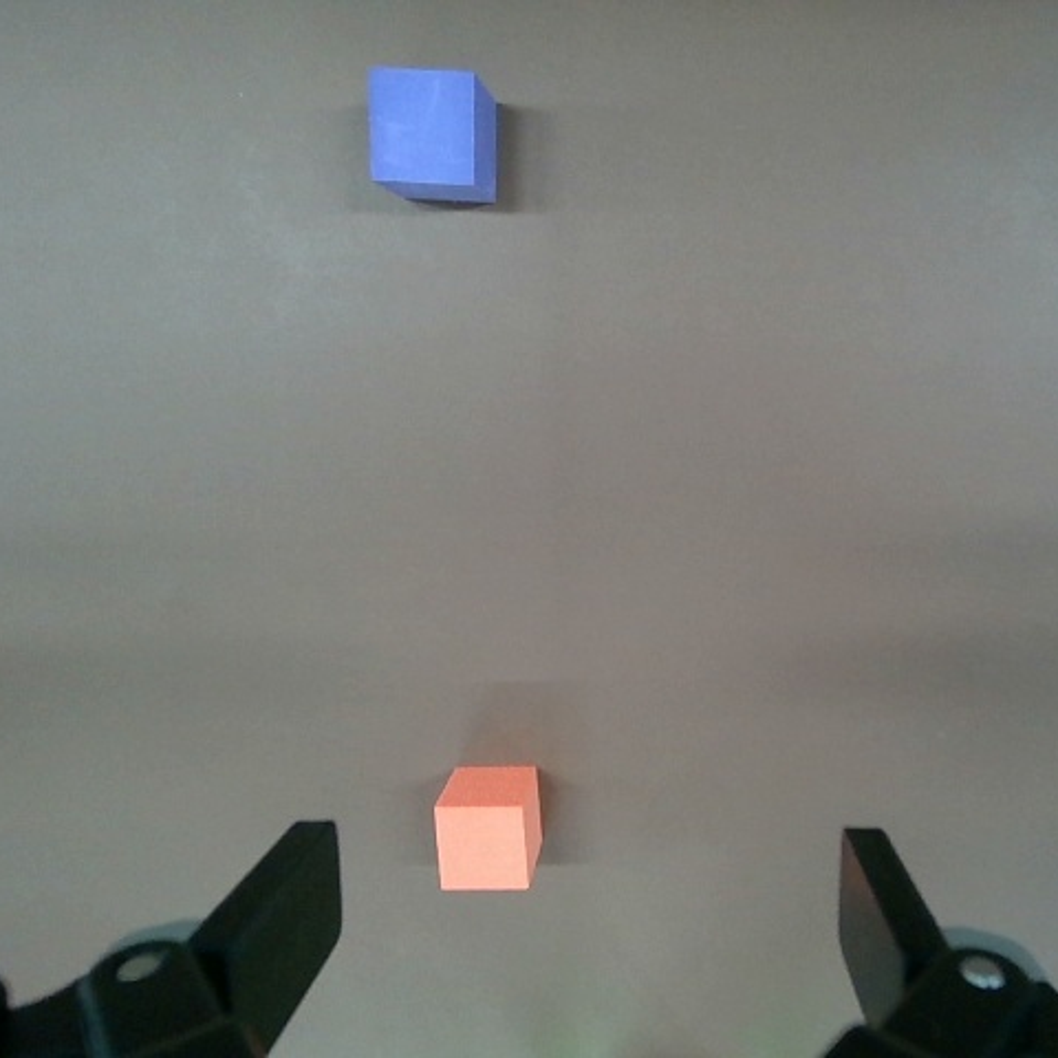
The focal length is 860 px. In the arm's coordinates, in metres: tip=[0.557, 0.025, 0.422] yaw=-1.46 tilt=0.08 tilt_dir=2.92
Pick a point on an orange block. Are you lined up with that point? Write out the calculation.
Orange block: at (488, 805)
Going straight down, the gripper lands at: (647, 501)
Error right in the picture ≈ -0.110 m
Error up in the picture ≈ -0.200 m
Picture right, in the arm's axes = (cos(yaw), sin(yaw)) = (cos(-1.46), sin(-1.46)) = (0.111, -0.994)
Picture up, in the arm's axes = (-sin(yaw), cos(yaw)) = (0.994, 0.111)
Move = error right × picture right + error up × picture up = -0.110 × (0.111, -0.994) + (-0.200) × (0.994, 0.111) = (-0.211, 0.087) m
Goal = tip + move = (0.557, 0.025) + (-0.211, 0.087) = (0.346, 0.112) m
Length of the move = √((-0.211)² + 0.087²) = 0.228 m
Lined up (within 0.02 m)? 0.228 ≥ 0.02, so no
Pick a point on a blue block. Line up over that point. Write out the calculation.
Blue block: at (430, 115)
Going straight down, the gripper lands at: (647, 501)
Error right in the picture ≈ -0.116 m
Error up in the picture ≈ 0.231 m
Picture right, in the arm's axes = (cos(yaw), sin(yaw)) = (cos(-1.46), sin(-1.46)) = (0.111, -0.994)
Picture up, in the arm's axes = (-sin(yaw), cos(yaw)) = (0.994, 0.111)
Move = error right × picture right + error up × picture up = -0.116 × (0.111, -0.994) + 0.231 × (0.994, 0.111) = (0.217, 0.141) m
Goal = tip + move = (0.557, 0.025) + (0.217, 0.141) = (0.774, 0.166) m
Length of the move = √(0.217² + 0.141²) = 0.259 m
Lined up before moving (within 0.02 m)? 0.259 ≥ 0.02, so no
